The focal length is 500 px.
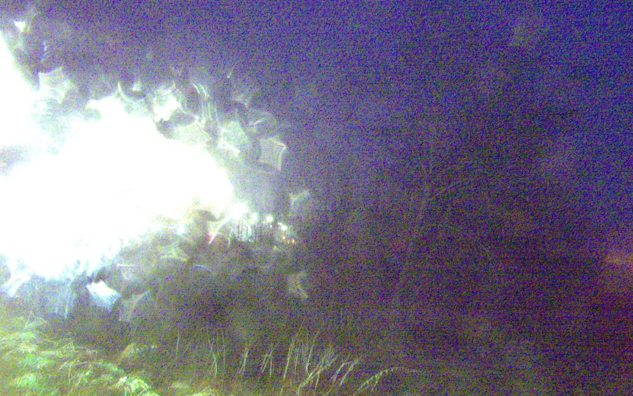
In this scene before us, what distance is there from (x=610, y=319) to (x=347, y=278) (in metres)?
59.8

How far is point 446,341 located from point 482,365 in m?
2.47

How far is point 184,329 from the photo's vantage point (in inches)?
909

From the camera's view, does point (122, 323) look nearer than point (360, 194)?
Yes

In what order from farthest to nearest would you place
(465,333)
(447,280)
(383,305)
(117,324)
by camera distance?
1. (447,280)
2. (383,305)
3. (465,333)
4. (117,324)

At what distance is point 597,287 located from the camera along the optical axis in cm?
7301

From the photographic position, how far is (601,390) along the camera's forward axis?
2305 cm

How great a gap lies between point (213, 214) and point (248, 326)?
1395 centimetres

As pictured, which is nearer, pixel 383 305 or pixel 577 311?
pixel 383 305

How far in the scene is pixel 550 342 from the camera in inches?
1638

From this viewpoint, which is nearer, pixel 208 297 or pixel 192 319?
pixel 192 319

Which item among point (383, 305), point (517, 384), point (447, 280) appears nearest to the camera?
point (517, 384)

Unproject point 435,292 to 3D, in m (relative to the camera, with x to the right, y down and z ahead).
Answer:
(6.96, 5.34, 29.80)

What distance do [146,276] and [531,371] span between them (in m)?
21.2

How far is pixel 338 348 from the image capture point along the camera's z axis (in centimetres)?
2369

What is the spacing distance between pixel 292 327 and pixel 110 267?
11.2 meters

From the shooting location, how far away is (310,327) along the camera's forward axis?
25.7 m

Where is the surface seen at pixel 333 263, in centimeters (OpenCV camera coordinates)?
(81, 314, 2512)

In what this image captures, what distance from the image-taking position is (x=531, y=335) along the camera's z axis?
47.9 m

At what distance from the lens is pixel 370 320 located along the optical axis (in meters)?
23.9

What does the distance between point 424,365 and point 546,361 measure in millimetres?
11556

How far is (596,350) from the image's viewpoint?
38.5 metres

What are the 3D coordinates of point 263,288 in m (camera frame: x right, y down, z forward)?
(-3.53, 5.75, 32.70)
